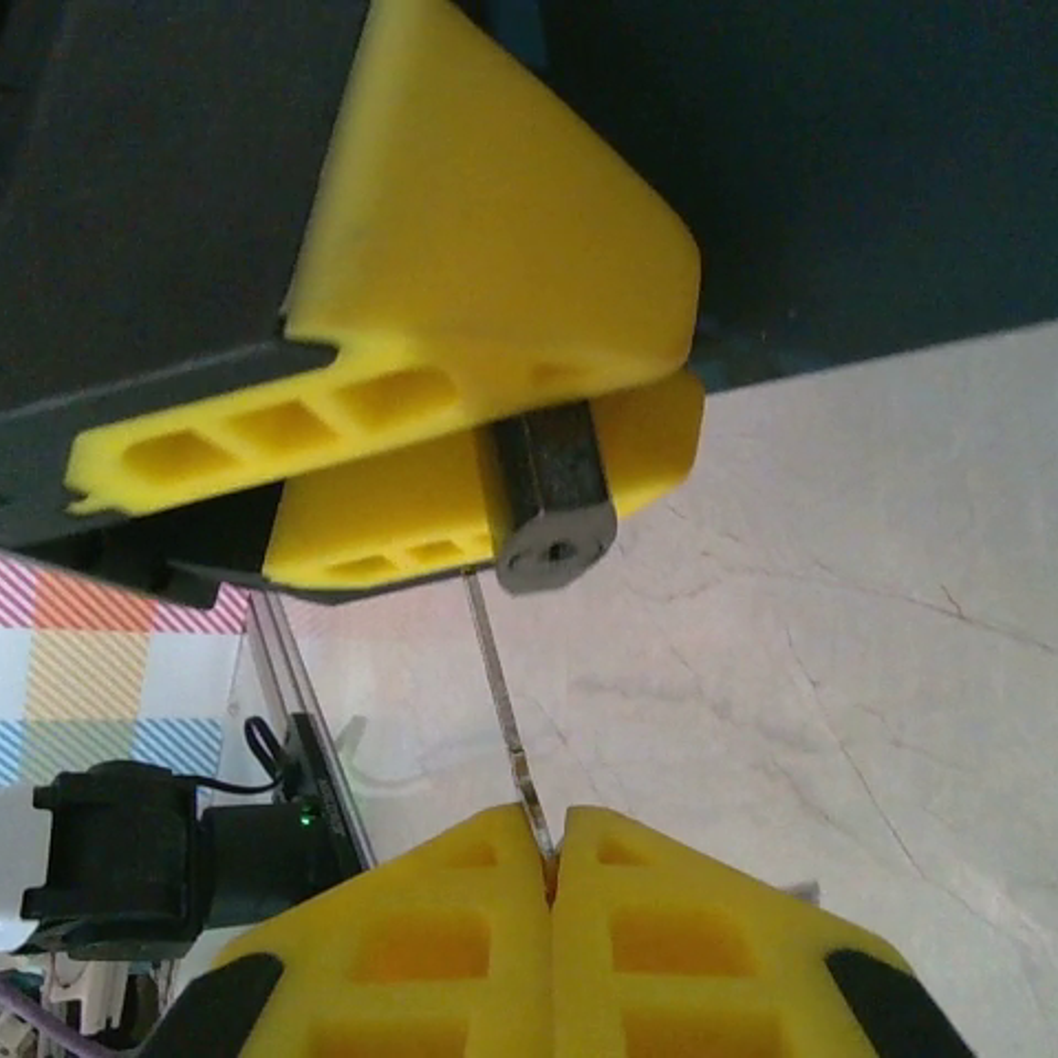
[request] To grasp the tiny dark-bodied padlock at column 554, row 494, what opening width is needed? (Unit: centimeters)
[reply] 1.1 centimeters
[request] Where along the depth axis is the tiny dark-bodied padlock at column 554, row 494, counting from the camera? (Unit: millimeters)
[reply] 89 millimeters
